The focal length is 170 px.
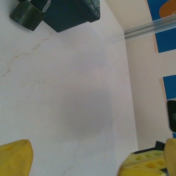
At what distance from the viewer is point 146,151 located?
18.7 cm

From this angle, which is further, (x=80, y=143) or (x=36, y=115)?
(x=80, y=143)

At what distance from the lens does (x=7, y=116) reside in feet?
0.56

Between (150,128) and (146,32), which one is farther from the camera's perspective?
(146,32)

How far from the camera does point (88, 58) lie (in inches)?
14.22

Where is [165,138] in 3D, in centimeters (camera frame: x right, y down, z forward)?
(30.7, 19.8, 63.9)

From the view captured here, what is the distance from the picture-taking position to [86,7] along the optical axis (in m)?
0.22

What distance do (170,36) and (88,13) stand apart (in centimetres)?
60.9

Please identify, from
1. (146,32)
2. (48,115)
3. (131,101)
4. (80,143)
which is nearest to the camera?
(48,115)

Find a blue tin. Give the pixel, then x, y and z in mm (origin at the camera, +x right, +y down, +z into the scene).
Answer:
(72, 3), at (-20, -107, 210)

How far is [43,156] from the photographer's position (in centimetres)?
20.3

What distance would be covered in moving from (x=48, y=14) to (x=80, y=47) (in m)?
0.12

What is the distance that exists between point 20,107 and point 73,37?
0.604 ft

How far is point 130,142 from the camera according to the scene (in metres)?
0.54

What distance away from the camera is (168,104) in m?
0.20

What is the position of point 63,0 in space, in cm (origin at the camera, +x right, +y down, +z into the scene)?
(-3.1, -10.9, 20.4)

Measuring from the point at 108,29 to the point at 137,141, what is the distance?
1.519ft

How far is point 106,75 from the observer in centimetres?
44.3
